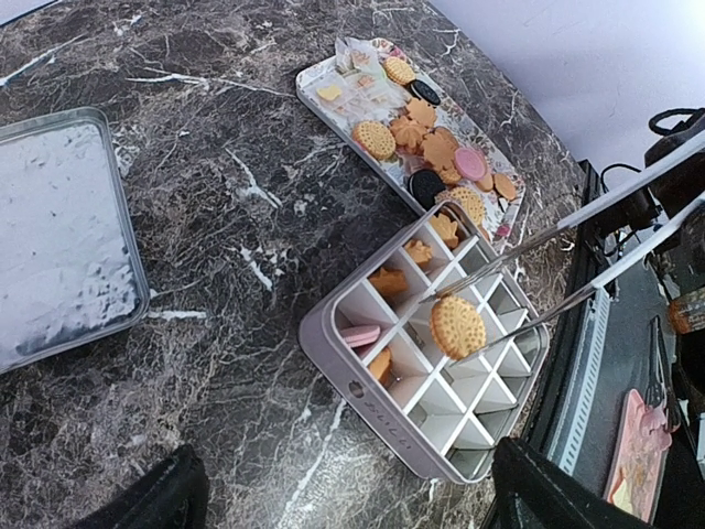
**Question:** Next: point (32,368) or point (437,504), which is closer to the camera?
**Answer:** Point (32,368)

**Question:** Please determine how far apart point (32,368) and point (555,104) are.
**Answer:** 92.0 centimetres

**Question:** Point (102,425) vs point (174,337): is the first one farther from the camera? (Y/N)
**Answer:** N

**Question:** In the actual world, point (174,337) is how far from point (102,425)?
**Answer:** 7.9 centimetres

